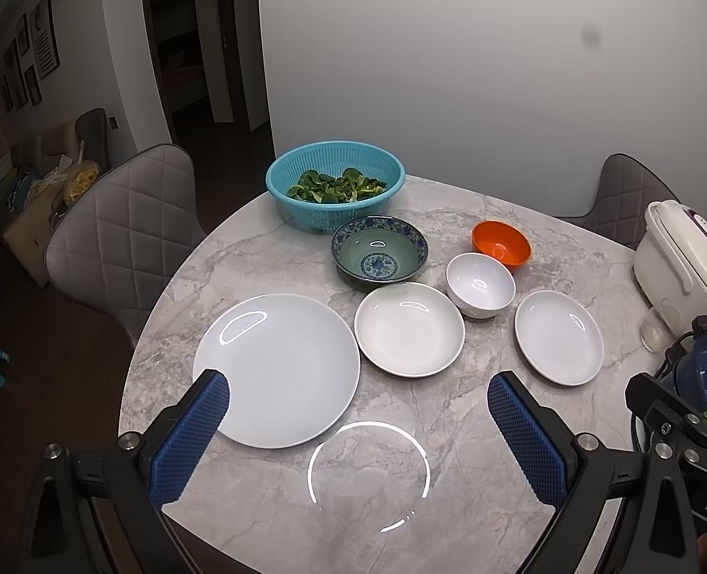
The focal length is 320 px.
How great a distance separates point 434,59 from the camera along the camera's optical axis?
80.2cm

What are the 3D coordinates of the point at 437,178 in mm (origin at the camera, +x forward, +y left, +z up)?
(1120, -314, 406)

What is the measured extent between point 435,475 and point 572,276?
467 millimetres

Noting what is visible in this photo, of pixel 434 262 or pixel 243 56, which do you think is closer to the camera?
pixel 434 262

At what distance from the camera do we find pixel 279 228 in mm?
614

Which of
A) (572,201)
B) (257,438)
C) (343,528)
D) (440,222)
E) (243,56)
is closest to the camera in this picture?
(343,528)

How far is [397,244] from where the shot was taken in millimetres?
541

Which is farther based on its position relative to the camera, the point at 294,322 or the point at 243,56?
the point at 243,56

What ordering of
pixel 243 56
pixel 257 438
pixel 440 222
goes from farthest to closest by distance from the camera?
pixel 243 56
pixel 440 222
pixel 257 438

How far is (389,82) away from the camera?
91.5cm

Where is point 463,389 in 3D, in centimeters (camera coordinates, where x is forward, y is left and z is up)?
(38.8, -14.5, -13.6)

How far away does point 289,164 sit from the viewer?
0.633 m

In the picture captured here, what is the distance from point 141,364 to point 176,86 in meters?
3.497

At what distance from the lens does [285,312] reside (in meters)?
0.475

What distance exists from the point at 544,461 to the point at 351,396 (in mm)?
326

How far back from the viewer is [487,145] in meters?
0.955

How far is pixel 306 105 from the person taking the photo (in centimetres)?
108.5

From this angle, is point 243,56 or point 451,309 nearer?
point 451,309

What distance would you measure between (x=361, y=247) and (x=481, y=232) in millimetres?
224

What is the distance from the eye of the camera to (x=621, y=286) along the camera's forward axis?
50.6 cm

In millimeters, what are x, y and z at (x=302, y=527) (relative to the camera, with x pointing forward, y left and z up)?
(275, 56, -265)

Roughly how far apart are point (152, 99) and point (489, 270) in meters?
2.141

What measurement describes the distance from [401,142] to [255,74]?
89.15 inches
